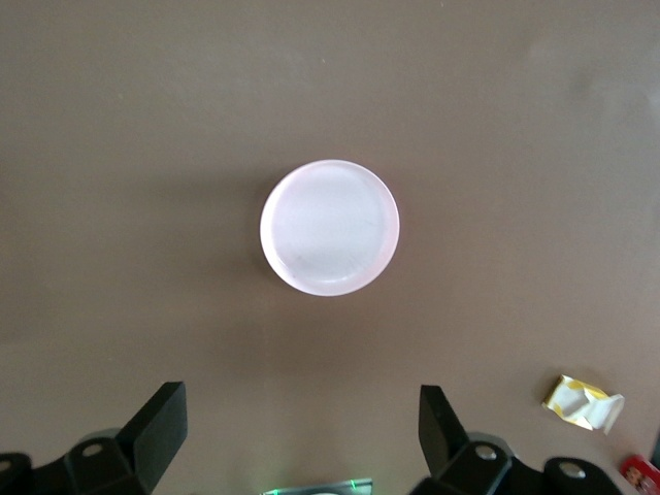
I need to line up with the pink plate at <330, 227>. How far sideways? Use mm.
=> Right by 12 mm.
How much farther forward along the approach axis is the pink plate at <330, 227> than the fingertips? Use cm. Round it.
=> 39 cm.
